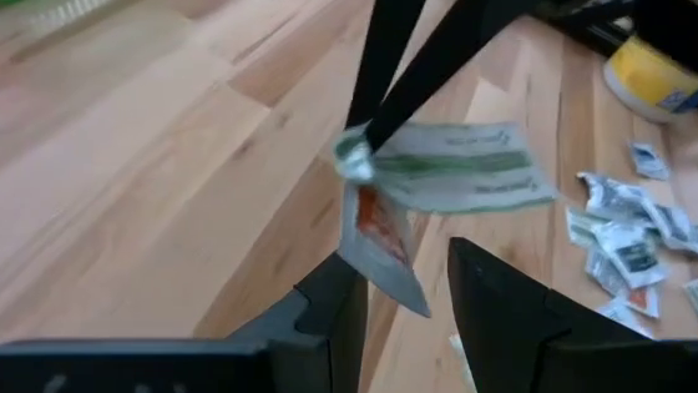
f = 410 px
**Question:** Which side of the fingers is the small white packet at <623, 241> on, and how far over?
**Answer:** My estimate is 0.183 metres right.

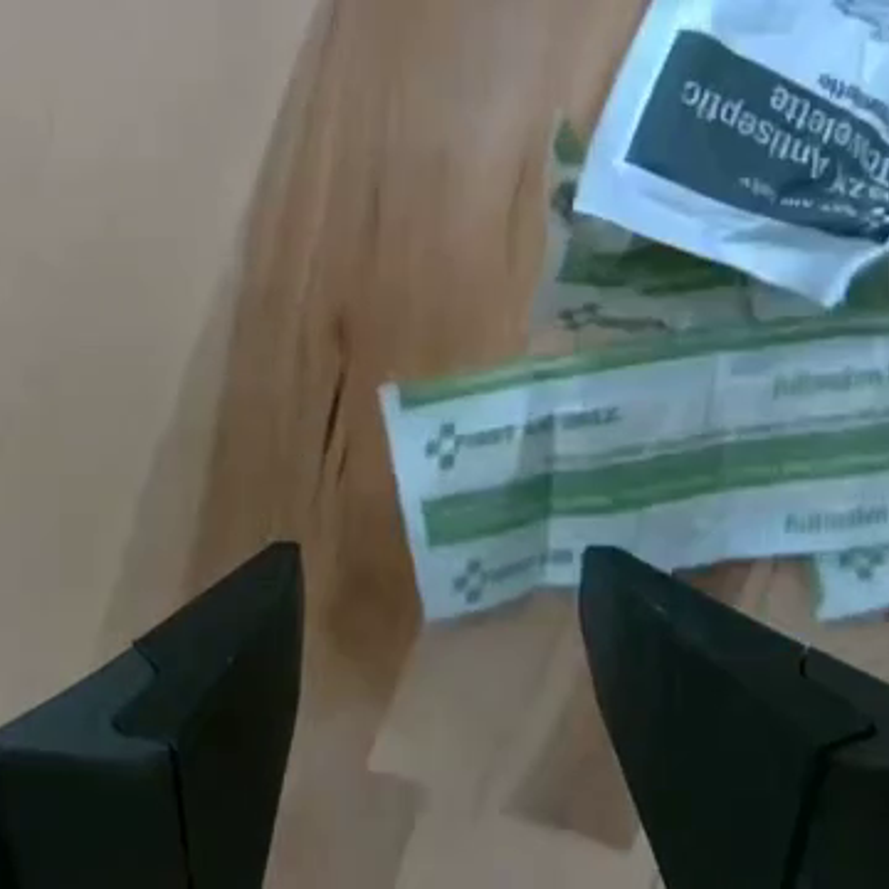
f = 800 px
**Question:** Which side of the fingers is the white packet at <811, 114> on, and how far over?
**Answer:** My estimate is 0.047 metres right.

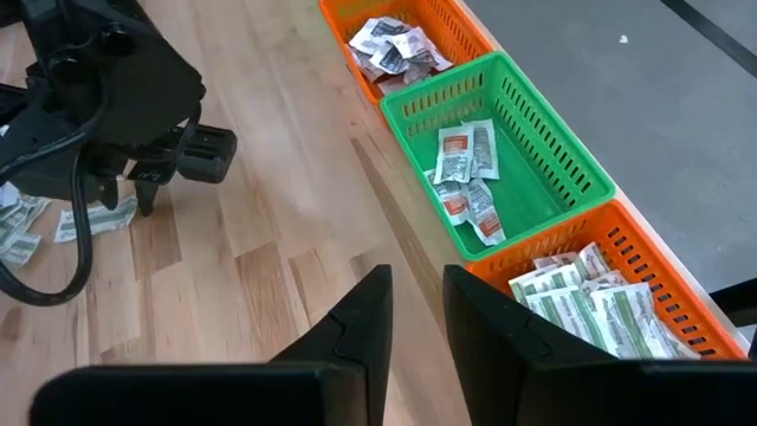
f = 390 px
**Question:** Which side of the fingers is the orange basket at <606, 225> on, and how far over?
**Answer:** My estimate is 0.139 metres right.

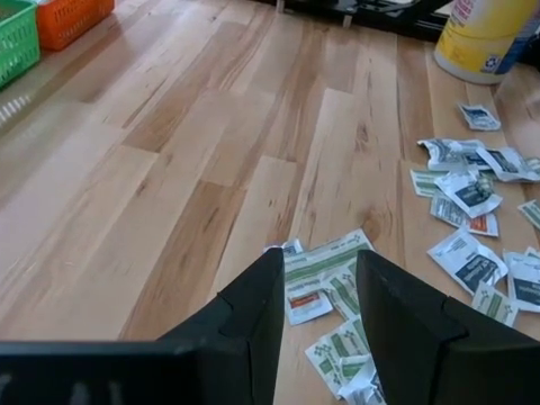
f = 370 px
**Question:** Which side of the fingers is the white-grey packet at <480, 118> on, and how far over?
**Answer:** My estimate is 0.217 metres right.

